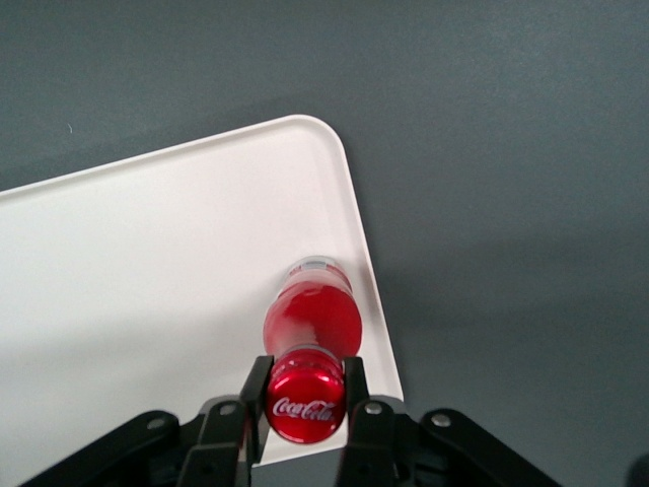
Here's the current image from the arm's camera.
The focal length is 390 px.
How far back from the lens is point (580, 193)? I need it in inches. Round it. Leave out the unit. 12
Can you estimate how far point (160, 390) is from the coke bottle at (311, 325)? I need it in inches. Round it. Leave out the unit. 9
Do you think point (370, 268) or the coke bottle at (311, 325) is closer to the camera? coke bottle at (311, 325)
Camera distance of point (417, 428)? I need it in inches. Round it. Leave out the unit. 4
